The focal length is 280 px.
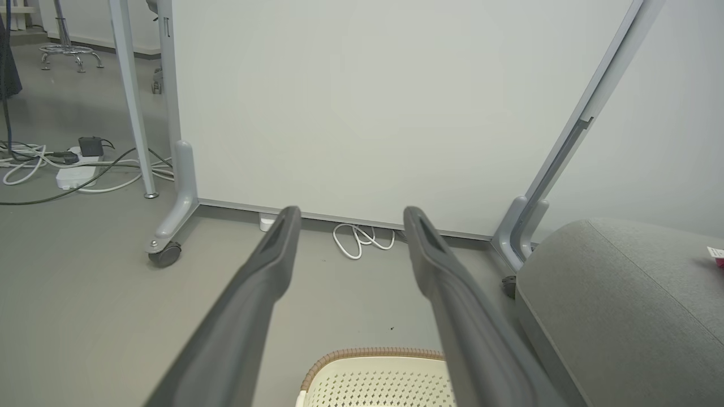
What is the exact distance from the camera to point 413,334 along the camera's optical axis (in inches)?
24.27

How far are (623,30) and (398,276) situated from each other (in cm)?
79.7

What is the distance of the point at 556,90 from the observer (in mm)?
654

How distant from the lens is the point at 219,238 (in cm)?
73.9

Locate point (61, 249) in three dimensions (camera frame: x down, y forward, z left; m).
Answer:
(0.124, 0.599, 0.692)

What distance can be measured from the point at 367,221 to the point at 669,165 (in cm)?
92.0

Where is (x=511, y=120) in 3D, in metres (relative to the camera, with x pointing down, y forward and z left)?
(-0.189, 0.687, -0.375)

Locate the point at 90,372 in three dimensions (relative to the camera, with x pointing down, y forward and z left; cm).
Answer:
(29.1, 42.3, 44.6)

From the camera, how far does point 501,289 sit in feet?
2.63

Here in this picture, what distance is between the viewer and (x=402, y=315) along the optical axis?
2.149 ft

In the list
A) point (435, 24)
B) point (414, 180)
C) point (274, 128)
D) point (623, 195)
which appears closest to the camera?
point (435, 24)

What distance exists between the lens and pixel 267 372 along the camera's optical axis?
0.49m

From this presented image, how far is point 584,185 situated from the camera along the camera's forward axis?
31.73 inches

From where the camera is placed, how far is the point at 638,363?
0.37 metres

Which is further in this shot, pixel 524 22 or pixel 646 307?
pixel 524 22

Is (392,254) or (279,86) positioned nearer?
(279,86)

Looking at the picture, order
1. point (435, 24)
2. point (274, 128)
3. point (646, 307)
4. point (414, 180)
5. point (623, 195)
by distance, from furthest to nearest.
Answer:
point (623, 195) → point (414, 180) → point (274, 128) → point (435, 24) → point (646, 307)

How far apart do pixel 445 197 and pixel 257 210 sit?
0.54 m

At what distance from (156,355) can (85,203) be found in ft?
1.81

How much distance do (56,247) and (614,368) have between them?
1122 mm

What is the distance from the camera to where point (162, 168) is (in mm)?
970

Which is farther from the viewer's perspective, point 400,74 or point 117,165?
point 117,165

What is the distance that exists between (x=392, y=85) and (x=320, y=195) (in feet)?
1.12
